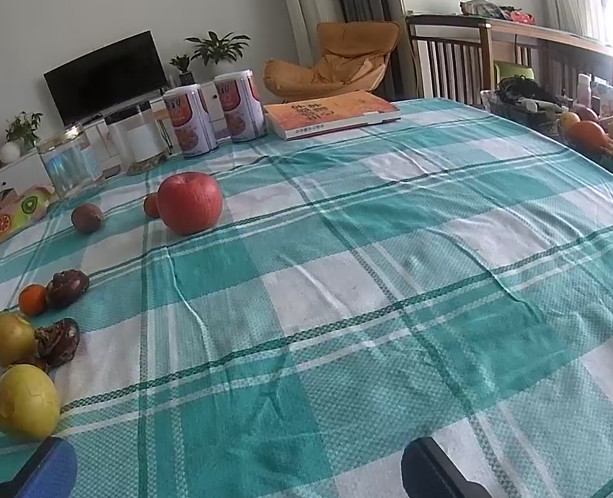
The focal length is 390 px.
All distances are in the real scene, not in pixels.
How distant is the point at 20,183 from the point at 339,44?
8.322 ft

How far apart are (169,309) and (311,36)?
9.207 ft

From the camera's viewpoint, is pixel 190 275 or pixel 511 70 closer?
pixel 190 275

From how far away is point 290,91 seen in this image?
75.71 inches

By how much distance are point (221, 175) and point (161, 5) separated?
8.924 ft

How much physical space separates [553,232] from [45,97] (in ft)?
10.53

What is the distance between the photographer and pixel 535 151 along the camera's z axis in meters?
0.48

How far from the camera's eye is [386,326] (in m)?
0.24

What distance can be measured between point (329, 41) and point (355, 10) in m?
0.38

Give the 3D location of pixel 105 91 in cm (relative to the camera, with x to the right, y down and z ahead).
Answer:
(-143.1, -127.8, 248.9)

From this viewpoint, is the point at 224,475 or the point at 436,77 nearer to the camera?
the point at 224,475

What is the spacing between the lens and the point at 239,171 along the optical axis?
1.704 ft

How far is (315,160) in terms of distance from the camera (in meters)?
0.51

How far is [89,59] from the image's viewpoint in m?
2.33

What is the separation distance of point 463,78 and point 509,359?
2243 mm

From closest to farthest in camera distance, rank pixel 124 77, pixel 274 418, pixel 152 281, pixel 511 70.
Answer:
pixel 274 418 → pixel 152 281 → pixel 511 70 → pixel 124 77

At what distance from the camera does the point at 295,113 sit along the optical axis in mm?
642

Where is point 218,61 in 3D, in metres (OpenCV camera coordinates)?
(-0.580, -1.437, 2.619)

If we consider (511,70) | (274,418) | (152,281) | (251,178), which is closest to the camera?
(274,418)

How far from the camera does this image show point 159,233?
402 millimetres

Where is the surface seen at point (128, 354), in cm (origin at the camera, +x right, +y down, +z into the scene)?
(-12.6, 7.3, 24.5)

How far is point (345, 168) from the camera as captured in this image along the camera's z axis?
1.521 feet

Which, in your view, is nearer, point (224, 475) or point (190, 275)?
point (224, 475)
